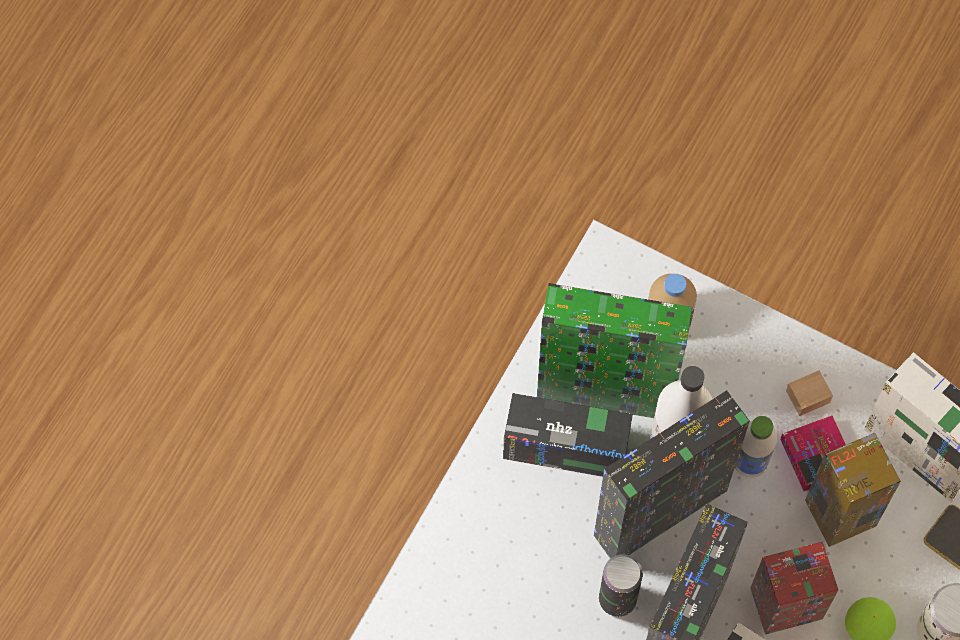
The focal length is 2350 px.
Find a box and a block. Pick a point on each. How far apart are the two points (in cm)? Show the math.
Box: pixel (564, 435), depth ≈ 324.3 cm
Block: pixel (809, 393), depth ≈ 333.3 cm
Offset in the image plane ≈ 35.5 cm
Depth offset = 333.3 - 324.3 = 9.0 cm
Straight-line distance = √(offset in the image plane² + depth offset²) = √(35.5² + 9.0²) = 36.6 cm
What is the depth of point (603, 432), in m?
3.245
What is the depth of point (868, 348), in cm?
431.4
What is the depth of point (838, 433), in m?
3.316
